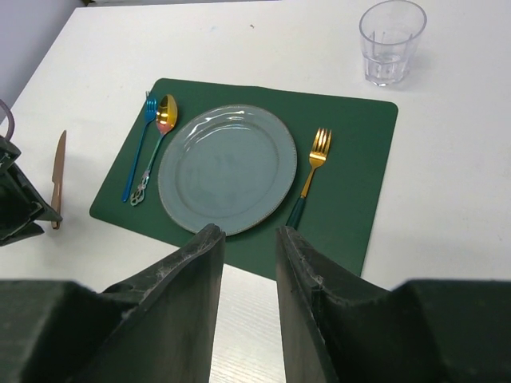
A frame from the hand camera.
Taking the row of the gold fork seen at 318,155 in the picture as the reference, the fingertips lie below it.
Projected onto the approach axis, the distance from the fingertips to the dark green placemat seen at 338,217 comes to 6.3 in.
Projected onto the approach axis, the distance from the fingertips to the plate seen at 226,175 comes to 9.7 in.
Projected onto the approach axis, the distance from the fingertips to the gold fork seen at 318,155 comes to 9.9 in.
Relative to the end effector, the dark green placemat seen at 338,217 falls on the right.
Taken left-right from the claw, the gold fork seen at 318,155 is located 3.8 in right.
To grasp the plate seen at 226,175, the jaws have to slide left.
